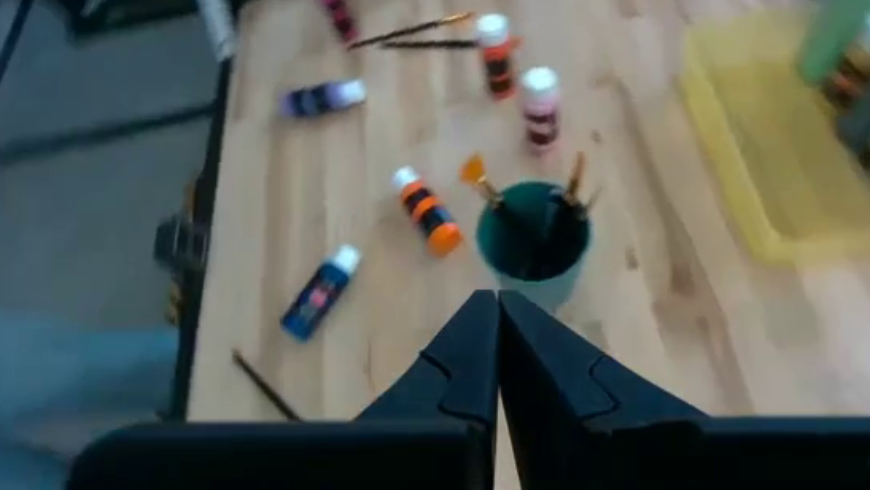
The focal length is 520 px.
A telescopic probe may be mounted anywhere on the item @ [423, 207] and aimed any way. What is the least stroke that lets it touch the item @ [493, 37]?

133 mm

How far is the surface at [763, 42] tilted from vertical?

5 degrees

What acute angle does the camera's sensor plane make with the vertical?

62 degrees

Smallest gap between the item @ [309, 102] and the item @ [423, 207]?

133 mm

